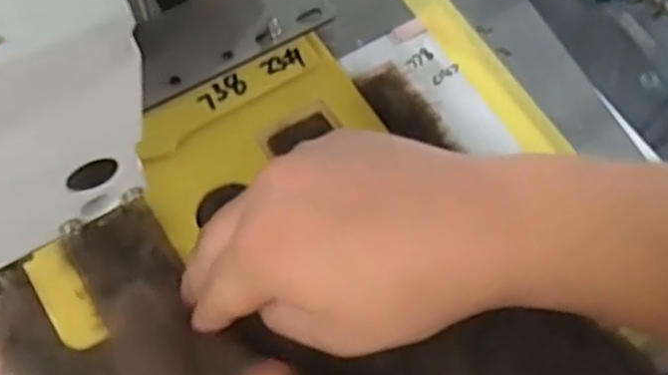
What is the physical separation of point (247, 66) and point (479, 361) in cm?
19.4

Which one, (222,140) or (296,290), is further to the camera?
(222,140)

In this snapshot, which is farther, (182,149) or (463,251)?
(182,149)

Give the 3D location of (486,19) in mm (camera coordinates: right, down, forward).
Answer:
(92, -101, 409)

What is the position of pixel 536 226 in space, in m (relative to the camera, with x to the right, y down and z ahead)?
(0.078, 0.015, 0.257)

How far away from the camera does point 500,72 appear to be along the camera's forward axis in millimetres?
392

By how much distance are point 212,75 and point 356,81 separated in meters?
0.07

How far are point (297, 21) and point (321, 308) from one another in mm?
190

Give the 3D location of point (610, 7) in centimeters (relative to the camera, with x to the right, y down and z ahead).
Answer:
(17.4, -11.3, 41.7)

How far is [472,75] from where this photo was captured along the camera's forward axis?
392 millimetres

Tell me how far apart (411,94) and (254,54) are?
8.6cm

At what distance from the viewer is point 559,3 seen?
0.42 m

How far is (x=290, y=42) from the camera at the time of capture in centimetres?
38.1

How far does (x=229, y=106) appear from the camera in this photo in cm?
36.9

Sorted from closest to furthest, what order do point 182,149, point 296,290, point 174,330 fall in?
point 296,290, point 174,330, point 182,149

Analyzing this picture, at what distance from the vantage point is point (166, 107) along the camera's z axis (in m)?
0.36

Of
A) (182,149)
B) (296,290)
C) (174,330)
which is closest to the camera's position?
(296,290)

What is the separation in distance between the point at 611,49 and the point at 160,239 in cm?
27.7

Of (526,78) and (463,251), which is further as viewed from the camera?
(526,78)

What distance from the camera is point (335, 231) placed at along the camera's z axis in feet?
0.82

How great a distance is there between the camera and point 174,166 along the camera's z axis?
13.99 inches

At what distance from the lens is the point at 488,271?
0.25 meters

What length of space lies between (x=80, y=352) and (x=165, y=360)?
0.05m
